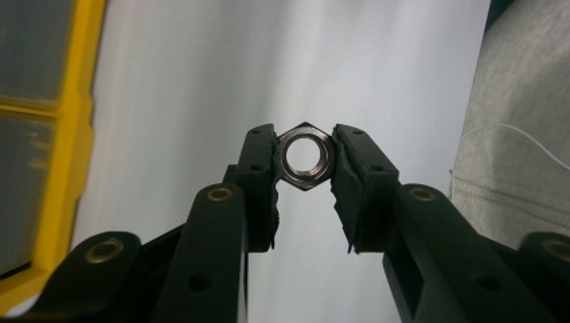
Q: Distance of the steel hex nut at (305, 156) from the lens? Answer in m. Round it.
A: About 0.24 m
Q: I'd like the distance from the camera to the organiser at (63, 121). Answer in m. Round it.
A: About 0.22 m
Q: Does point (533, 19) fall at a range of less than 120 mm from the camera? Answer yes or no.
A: No
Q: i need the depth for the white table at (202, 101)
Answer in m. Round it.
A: About 0.24 m
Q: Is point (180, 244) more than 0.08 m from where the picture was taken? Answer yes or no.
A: No
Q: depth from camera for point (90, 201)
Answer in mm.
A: About 248 mm
